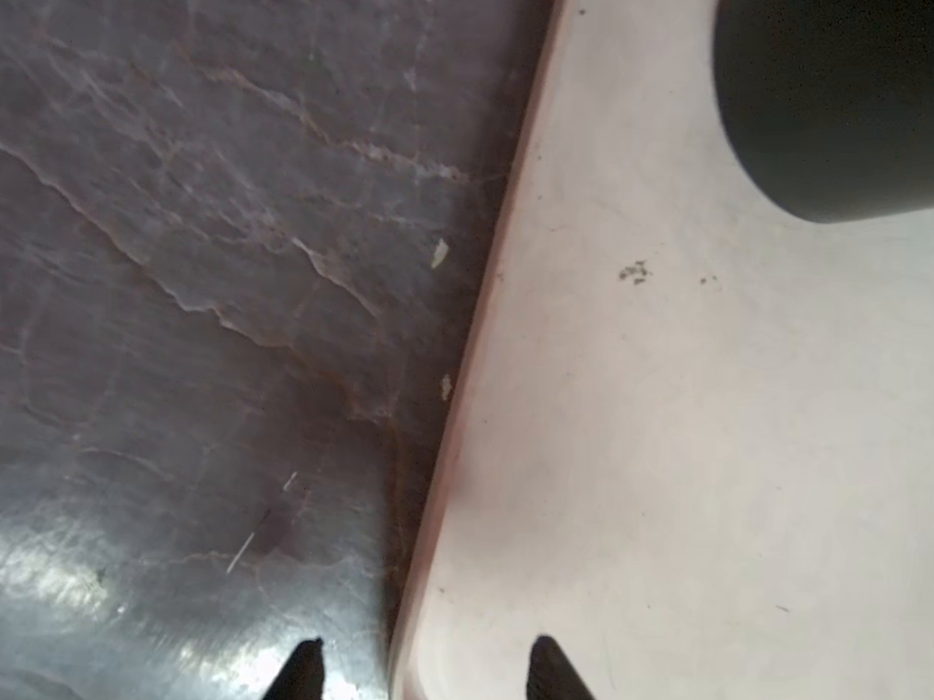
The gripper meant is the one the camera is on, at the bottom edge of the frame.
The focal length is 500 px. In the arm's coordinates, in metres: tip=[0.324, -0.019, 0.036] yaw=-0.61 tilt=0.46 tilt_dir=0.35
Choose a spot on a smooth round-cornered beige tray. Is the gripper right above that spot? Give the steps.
Smooth round-cornered beige tray: pixel (790, 475)
Where the gripper would land: (388, 593)
Gap right in the image ≈ 0.120 m
Gap up in the image ≈ 0.019 m
Image right, in the arm's axes = (cos(yaw), sin(yaw)) = (cos(-0.61), sin(-0.61)) = (0.820, -0.573)
Image up, in the arm's axes = (-sin(yaw), cos(yaw)) = (0.573, 0.820)
Move = gap right × image right + gap up × image up = 0.120 × (0.820, -0.573) + 0.019 × (0.573, 0.820) = (0.109, -0.053) m
New position = tip + move = (0.324, -0.019) + (0.109, -0.053) = (0.433, -0.072) m
Distance to move = √(0.109² + (-0.053)²) = 0.121 m
Lined up (within 0.02 m)? 0.121 ≥ 0.02, so no
